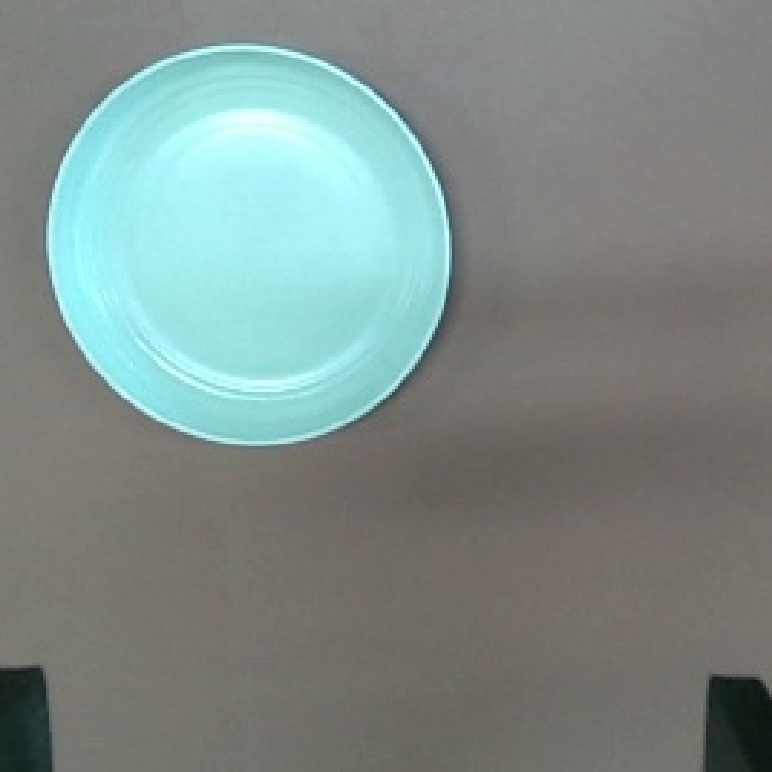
The green plate located at (x=246, y=243) measures 19.9 cm across.
The green plate located at (x=246, y=243) appears at a camera distance of 56.5 cm.
